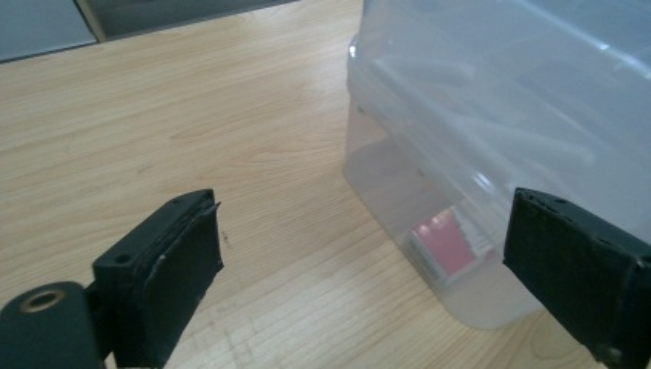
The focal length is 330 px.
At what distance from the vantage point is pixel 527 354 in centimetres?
21.2

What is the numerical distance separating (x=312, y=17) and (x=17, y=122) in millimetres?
341

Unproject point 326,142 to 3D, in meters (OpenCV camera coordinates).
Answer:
(0.000, -0.040, 0.310)

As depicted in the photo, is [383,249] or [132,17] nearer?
[383,249]

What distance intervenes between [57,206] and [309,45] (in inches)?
11.90

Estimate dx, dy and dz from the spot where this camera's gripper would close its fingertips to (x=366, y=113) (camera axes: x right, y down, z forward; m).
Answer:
(0.017, -0.055, 0.108)

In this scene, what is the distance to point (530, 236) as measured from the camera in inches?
3.36

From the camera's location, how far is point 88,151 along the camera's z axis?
11.19 inches

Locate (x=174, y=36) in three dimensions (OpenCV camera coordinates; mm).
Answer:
(-181, -178, 396)

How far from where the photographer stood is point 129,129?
11.91 inches

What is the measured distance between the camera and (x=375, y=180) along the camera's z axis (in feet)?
0.821

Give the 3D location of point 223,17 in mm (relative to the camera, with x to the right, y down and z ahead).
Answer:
(-132, -215, 427)

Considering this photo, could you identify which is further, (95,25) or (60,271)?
(95,25)

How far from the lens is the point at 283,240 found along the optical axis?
0.249 meters

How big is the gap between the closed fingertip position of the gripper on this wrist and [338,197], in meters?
0.162

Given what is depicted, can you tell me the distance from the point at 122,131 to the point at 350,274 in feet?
0.787

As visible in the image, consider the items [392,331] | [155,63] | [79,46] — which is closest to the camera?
[392,331]

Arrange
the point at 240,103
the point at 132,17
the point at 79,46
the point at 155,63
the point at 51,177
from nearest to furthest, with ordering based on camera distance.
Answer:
the point at 51,177, the point at 240,103, the point at 155,63, the point at 79,46, the point at 132,17

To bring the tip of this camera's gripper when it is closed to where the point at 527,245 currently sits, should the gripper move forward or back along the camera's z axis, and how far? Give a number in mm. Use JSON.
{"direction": "back", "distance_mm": 27}

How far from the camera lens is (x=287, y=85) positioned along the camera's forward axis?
1.166 feet

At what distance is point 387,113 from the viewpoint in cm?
19.8

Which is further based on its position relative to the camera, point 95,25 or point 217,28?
point 95,25

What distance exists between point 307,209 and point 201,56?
23.5 centimetres

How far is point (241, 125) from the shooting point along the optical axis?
0.315 meters

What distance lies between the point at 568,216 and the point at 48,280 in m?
0.285

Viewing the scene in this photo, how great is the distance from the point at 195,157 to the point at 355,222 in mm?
148

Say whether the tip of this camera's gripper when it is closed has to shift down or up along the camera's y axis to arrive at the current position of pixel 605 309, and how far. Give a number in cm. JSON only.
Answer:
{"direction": "down", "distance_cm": 1.8}
